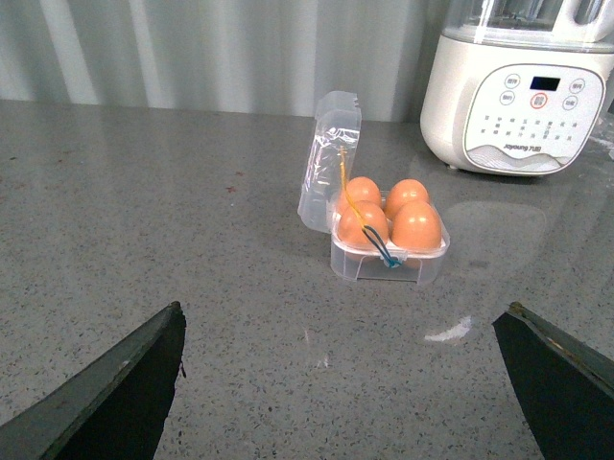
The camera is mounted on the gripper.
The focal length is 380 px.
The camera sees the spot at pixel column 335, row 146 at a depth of 27.4 cm.
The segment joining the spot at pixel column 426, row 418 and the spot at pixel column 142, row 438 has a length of 18.8 cm.
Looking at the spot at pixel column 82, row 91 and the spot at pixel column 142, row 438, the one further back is the spot at pixel column 82, row 91.
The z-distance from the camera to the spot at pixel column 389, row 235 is 33.0 cm.
